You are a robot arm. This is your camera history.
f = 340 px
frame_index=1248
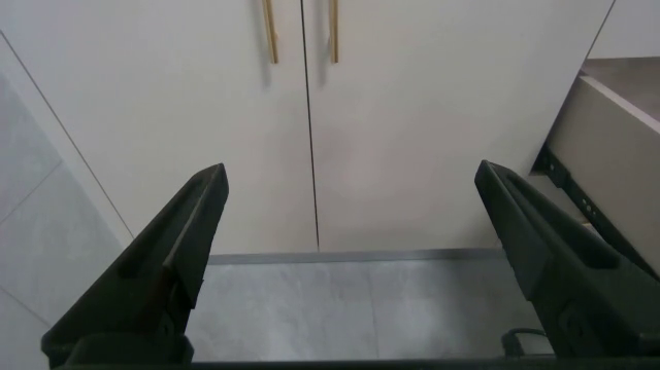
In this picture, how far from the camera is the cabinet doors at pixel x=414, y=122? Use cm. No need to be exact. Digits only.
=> 56
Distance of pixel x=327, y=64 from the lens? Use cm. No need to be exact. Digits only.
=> 48
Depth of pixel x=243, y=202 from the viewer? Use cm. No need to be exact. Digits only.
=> 66
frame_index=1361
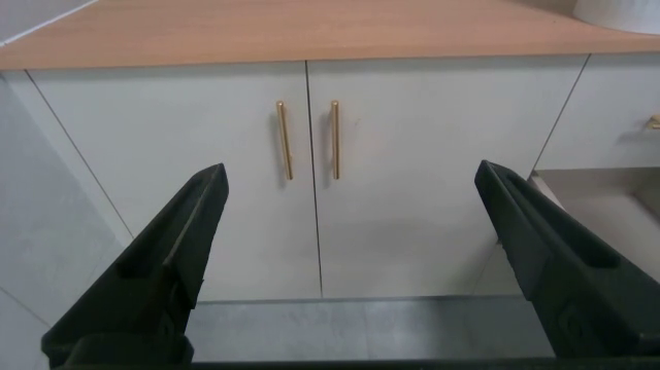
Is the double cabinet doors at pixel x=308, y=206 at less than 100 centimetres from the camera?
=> yes
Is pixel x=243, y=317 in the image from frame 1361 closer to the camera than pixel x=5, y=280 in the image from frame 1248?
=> no
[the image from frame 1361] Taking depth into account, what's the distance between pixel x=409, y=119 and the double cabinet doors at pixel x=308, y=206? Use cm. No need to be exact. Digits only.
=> 26
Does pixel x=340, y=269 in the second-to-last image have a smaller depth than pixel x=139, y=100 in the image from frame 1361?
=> no
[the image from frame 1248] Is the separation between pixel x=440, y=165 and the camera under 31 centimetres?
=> no
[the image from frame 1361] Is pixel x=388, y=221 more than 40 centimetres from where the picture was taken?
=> yes
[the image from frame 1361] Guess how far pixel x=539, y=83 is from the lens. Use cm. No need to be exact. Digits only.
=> 50
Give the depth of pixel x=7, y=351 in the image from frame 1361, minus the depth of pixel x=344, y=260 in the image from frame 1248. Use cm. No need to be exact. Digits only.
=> -42
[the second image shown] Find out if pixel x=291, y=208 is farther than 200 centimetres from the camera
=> no
